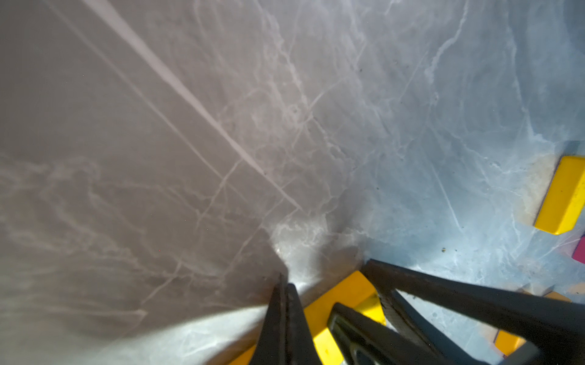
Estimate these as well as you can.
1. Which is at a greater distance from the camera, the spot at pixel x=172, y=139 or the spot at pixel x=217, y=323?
the spot at pixel x=217, y=323
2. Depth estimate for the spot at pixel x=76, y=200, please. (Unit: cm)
approx. 6.0 centimetres
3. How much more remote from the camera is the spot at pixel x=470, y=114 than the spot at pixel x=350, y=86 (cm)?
approx. 3.0 centimetres
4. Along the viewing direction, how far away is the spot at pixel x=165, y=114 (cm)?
approx. 6.2 centimetres
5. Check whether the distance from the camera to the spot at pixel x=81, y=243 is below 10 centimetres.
yes
